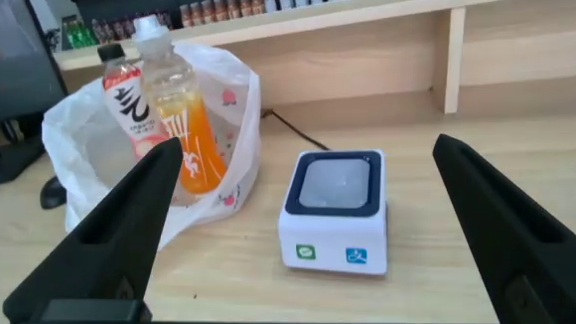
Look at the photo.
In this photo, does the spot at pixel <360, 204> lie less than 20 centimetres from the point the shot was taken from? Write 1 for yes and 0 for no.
0

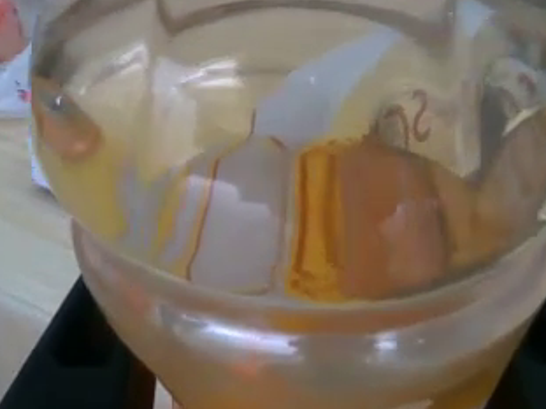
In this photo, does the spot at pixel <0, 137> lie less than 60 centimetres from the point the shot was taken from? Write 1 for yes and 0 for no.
1

